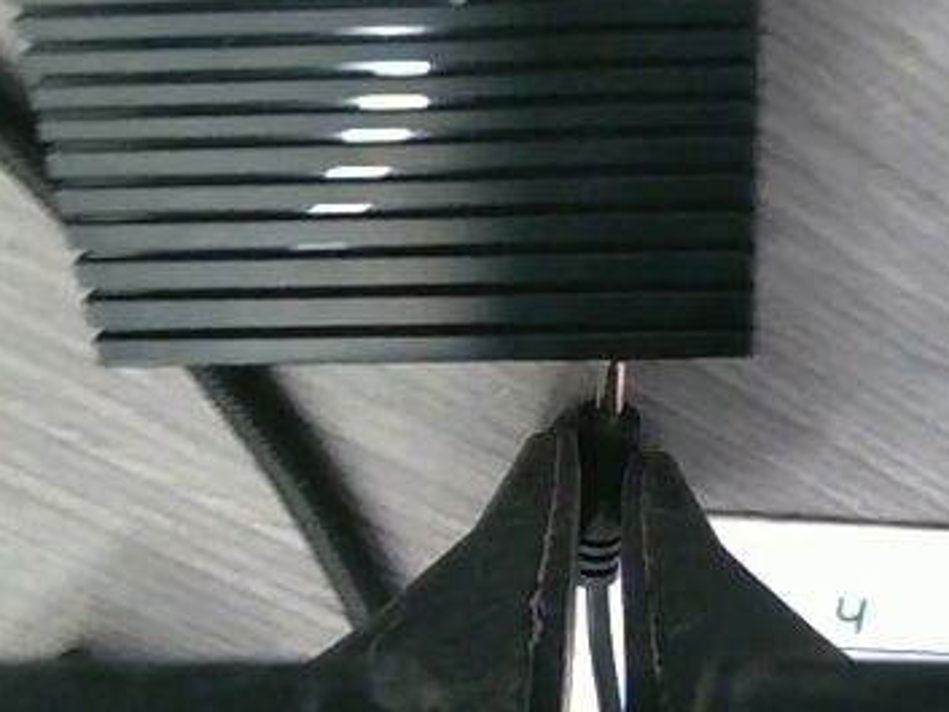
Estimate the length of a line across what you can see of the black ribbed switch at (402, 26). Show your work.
Physical size ≈ 6.3 cm
Edge pixels: (22, 26), (754, 26)
Size in the image = 754 − 22 = 732 px
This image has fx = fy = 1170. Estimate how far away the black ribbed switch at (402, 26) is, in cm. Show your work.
Distance = focal length × physical size ÷ size in the image = 1170 × 6.3 ÷ 732 = 10.1 cm
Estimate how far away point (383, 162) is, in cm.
10.4
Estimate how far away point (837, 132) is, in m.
0.13
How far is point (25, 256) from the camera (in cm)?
14.1
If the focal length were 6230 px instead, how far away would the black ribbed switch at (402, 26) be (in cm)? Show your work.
Distance = focal length × physical size ÷ size in the image = 6230 × 6.3 ÷ 732 = 53.6 cm
